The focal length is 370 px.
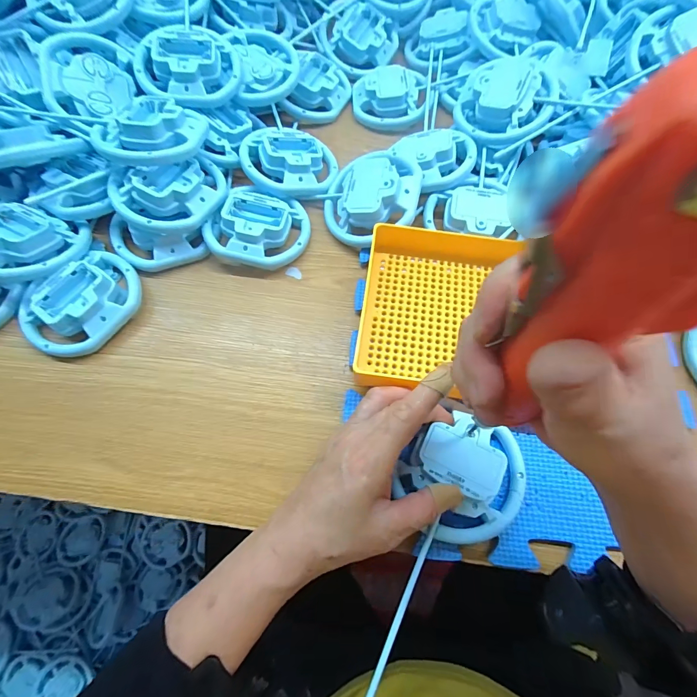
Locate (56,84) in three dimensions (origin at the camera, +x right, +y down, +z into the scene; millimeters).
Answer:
(-285, -258, 364)

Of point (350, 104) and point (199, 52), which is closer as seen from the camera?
point (199, 52)

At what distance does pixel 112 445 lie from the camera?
295 mm

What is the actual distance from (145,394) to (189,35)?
1.232 ft

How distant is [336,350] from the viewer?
342mm

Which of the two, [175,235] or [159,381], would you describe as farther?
[175,235]

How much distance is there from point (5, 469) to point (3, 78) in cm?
37.8

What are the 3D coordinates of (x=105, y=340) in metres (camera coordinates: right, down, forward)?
(-0.218, -0.007, 0.334)

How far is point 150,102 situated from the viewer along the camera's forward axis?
1.206ft

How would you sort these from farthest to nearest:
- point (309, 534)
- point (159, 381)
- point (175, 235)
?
point (175, 235) → point (159, 381) → point (309, 534)

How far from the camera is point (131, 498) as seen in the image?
0.929 ft

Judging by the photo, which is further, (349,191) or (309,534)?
(349,191)

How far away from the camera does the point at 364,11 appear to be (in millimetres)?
491

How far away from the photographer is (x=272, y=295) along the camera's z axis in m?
0.358

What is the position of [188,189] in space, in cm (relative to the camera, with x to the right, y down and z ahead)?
(-15.0, -14.9, 35.0)

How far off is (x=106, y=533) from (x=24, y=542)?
20.3 centimetres

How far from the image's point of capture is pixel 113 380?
319mm

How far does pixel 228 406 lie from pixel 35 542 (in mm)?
883

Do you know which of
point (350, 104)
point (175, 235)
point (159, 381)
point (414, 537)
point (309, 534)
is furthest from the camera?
point (350, 104)

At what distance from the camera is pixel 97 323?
326 millimetres

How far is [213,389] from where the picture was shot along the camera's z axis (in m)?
0.317

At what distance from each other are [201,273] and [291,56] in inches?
11.15

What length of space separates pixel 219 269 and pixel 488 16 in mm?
470
